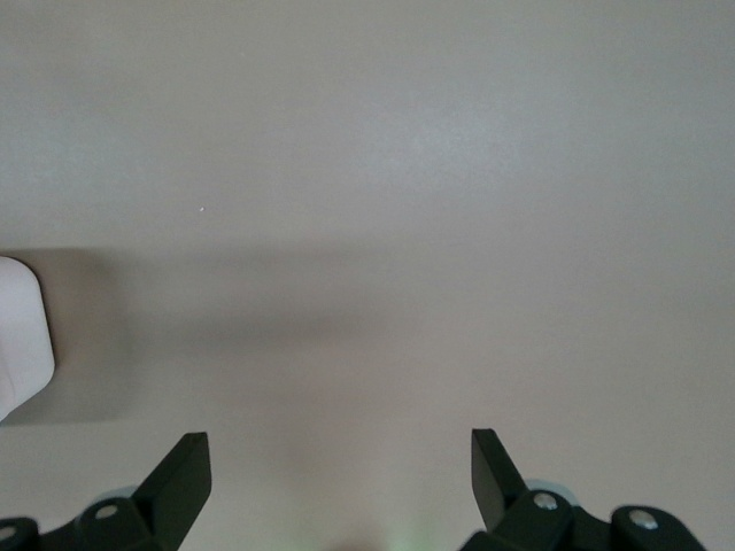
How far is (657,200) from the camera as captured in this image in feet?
1.886

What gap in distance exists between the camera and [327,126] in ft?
1.848

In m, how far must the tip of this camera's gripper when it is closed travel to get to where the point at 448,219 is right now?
0.456

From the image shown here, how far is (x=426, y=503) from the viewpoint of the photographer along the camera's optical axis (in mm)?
666

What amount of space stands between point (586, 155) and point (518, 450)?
1.384 ft

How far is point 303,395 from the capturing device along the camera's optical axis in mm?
634

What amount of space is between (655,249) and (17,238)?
85.6 centimetres

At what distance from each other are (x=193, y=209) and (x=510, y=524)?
1.872ft

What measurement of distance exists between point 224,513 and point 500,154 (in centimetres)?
65.6

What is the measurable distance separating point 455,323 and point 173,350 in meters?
0.395

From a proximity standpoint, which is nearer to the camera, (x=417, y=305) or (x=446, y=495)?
(x=417, y=305)

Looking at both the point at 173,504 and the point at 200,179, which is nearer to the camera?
the point at 173,504

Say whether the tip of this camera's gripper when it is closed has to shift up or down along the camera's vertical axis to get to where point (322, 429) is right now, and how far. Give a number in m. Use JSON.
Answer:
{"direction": "down", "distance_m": 0.162}

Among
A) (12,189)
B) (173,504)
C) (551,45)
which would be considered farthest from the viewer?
(12,189)

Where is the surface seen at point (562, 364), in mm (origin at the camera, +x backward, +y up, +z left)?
(-620, -122, -269)

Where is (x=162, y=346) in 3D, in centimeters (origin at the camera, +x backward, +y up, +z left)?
(-62.2, -9.7, 29.2)

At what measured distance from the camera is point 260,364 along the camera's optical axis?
24.63 inches

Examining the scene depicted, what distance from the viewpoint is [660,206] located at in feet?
1.891

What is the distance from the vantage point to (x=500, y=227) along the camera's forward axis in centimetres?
58.5

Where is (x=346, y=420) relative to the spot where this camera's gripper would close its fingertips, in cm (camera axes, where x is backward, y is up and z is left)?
(-47.7, -14.7, 2.4)

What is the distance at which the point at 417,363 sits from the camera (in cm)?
62.3

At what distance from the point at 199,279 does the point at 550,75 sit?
526mm

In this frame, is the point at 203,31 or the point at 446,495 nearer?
the point at 203,31

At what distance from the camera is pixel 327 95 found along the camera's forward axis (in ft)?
1.825

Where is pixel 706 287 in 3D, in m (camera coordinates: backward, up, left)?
(-0.596, -0.014, -0.456)

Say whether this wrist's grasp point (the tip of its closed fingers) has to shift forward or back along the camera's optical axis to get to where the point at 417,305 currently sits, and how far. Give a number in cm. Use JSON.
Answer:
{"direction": "forward", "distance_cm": 44.3}

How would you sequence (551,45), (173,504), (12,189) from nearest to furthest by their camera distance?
(173,504) → (551,45) → (12,189)
